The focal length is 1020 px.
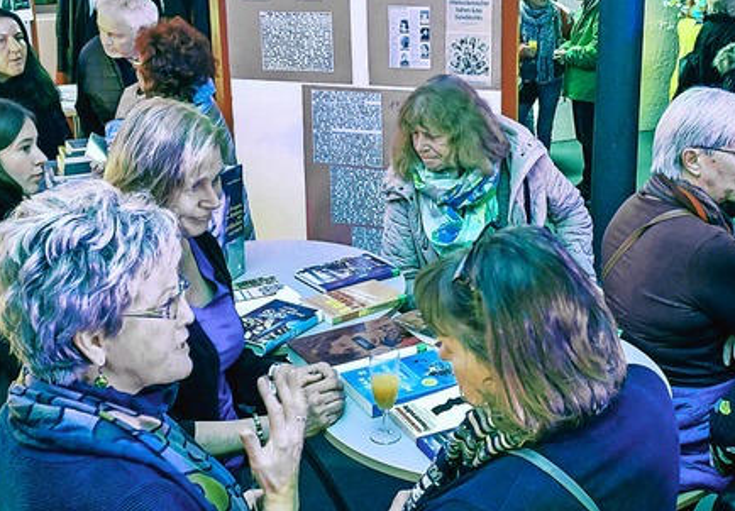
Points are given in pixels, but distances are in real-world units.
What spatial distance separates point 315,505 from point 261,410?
0.97 metres

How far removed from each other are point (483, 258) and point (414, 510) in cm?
41

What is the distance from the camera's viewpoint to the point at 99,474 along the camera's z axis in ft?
4.77

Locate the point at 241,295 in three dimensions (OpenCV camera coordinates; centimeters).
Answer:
(-39, 12, 322)

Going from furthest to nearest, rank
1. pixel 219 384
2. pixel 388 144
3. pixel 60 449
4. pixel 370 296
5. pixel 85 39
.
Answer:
1. pixel 85 39
2. pixel 388 144
3. pixel 370 296
4. pixel 219 384
5. pixel 60 449

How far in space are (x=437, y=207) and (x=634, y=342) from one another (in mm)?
830

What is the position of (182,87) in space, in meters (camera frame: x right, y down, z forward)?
(-0.66, -0.60, 3.67)

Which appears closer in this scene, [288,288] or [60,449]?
[60,449]

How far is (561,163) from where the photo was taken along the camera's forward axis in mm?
7626

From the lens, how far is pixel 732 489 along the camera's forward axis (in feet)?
7.27

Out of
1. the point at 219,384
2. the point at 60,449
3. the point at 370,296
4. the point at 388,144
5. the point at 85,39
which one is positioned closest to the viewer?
the point at 60,449

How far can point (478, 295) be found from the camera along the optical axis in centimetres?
155

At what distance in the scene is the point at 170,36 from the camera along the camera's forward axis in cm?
365

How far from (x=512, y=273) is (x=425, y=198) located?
1.68 meters

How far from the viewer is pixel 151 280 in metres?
1.62

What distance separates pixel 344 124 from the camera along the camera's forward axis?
4.26m

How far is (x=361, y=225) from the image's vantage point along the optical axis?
14.4 feet

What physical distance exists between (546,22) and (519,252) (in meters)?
5.19

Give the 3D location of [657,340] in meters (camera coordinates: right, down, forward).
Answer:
(0.73, 0.22, 2.55)

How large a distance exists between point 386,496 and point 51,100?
87.2 inches

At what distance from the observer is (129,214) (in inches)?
64.1

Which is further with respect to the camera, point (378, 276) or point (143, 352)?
point (378, 276)

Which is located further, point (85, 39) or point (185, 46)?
point (85, 39)
